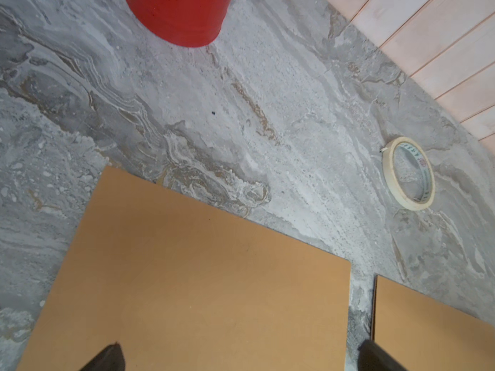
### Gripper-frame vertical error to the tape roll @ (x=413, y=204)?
34 mm down

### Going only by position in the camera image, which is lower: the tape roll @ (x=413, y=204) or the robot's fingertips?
the robot's fingertips

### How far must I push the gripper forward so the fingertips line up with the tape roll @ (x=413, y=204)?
208 mm

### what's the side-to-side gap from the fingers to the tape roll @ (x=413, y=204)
216 mm to the right

